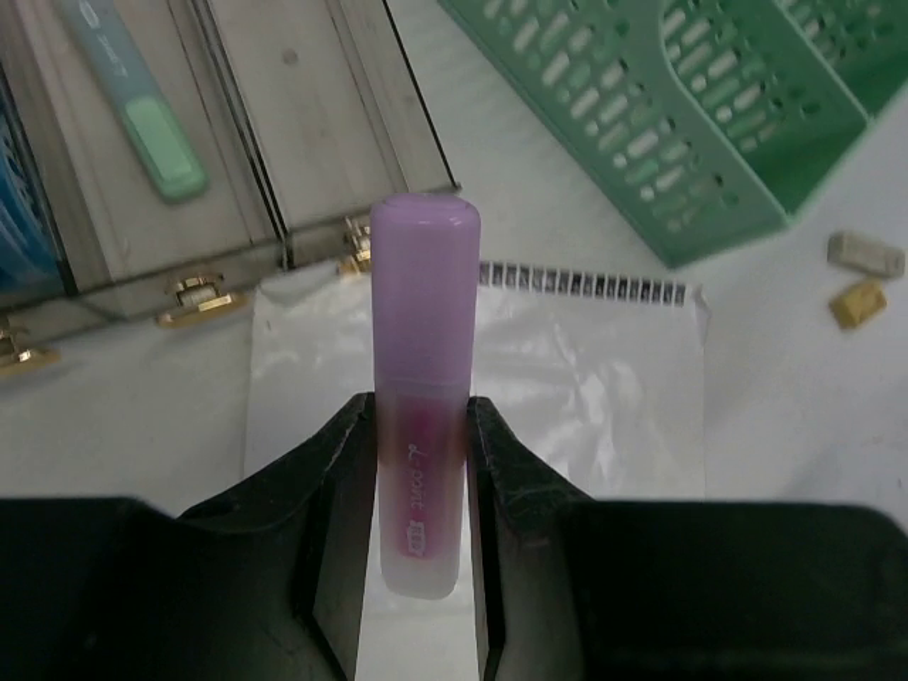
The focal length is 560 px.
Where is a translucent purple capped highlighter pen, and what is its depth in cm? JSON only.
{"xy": [423, 356], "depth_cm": 12.6}
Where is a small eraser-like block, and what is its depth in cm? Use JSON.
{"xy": [866, 253], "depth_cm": 37.6}
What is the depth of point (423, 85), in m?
0.31
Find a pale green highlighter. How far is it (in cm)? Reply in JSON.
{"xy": [149, 135], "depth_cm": 26.5}
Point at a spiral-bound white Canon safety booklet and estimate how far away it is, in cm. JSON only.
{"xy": [596, 383], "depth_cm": 31.2}
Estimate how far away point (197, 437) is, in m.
0.27
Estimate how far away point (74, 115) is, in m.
0.26
